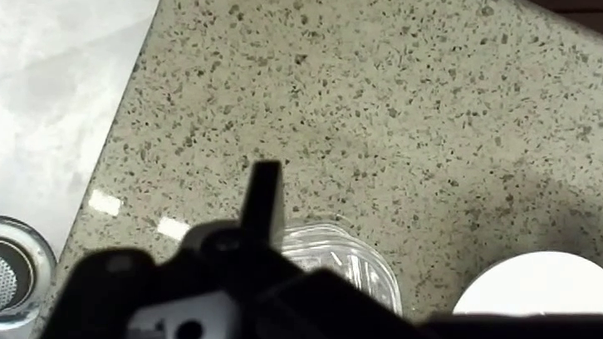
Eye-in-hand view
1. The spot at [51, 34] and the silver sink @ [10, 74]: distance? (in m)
0.053 m
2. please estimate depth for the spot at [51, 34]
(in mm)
553 mm
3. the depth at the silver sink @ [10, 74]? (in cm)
56.2 cm
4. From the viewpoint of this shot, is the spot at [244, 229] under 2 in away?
Nope
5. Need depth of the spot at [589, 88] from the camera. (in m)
0.418 m
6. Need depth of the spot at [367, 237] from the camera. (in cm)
44.2 cm
